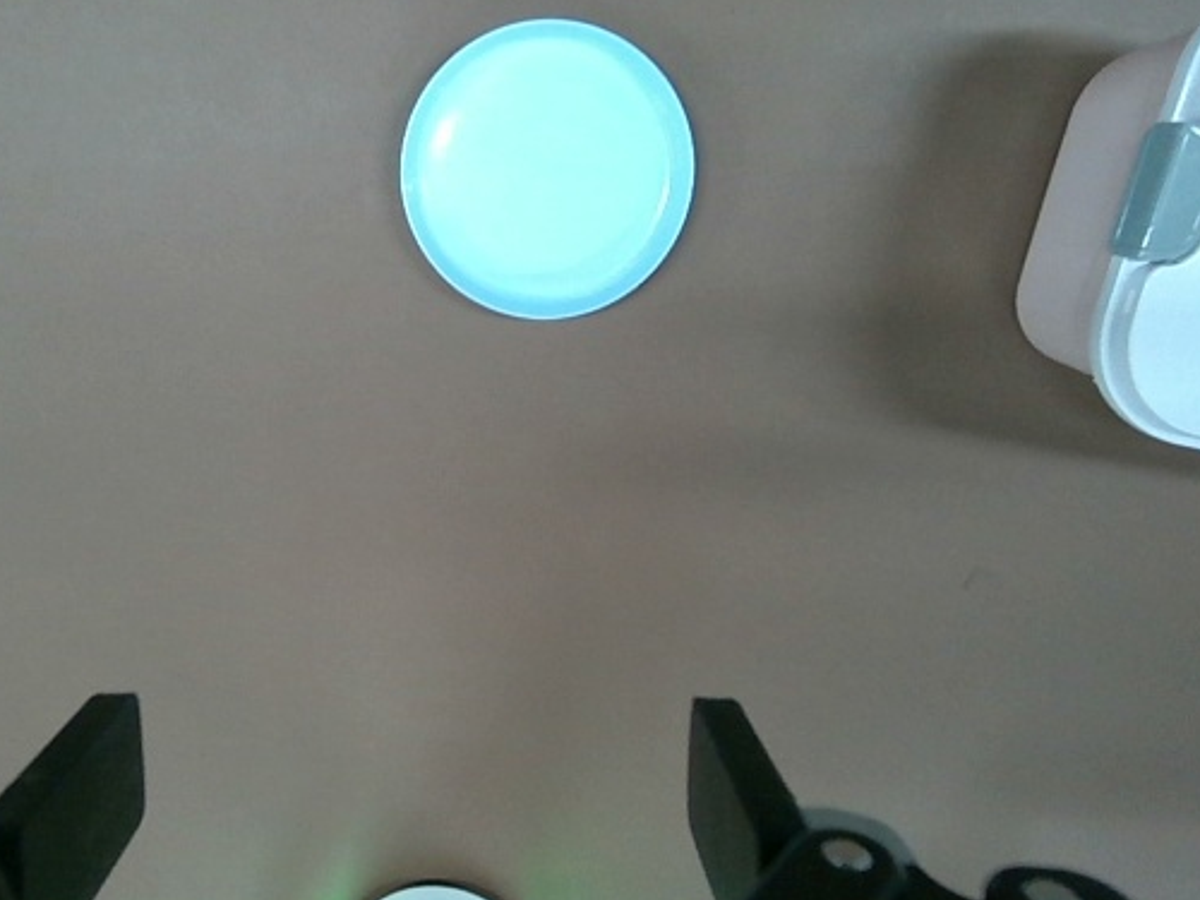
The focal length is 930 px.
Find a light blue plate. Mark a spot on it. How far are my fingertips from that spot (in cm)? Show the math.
Where the fingertips would meet: at (414, 750), depth: about 16.4 cm
Light blue plate: at (548, 147), depth: about 59.4 cm
Forward = object depth - fingertip depth = 59.4 - 16.4 = 43.0 cm
Right of the fingertips: about 5.8 cm
Down from the fingertips: about -22.3 cm
Distance = sqrt(forward^2 + right^2 + down^2) = sqrt(43.0^2 + 5.8^2 + (-22.3)^2) = 48.8 cm
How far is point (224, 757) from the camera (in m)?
0.714
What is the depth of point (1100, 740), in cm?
67.8
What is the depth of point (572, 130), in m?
0.591
